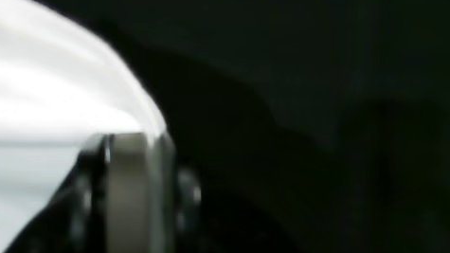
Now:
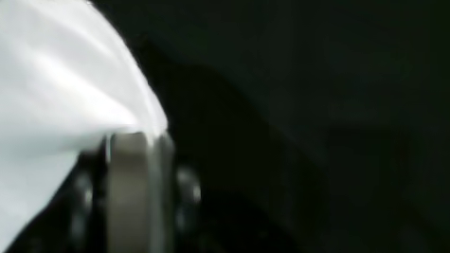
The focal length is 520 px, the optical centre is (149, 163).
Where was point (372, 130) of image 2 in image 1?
[443, 106]
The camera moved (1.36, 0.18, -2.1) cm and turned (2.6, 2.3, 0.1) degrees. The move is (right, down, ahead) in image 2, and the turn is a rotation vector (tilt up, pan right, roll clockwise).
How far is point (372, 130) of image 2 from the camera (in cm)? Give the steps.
Same point in image 1: (443, 106)
Lens distortion: small
With the camera's turn undone = (443, 106) rotated by (-2.6, -2.3, -0.1) degrees = (415, 130)
Parallax in x = 415 - 372 = 43 px
Pixels from centre = 415 - 149 = 266 px
Depth = (focal length * move right - pixels from centre * move ahead) / parallax = (520 * 1.36 - 266 * (-2.1)) / 43 = (707.2 - (-558.6)) / 43 = 1265.8 / 43 = 29.4 cm
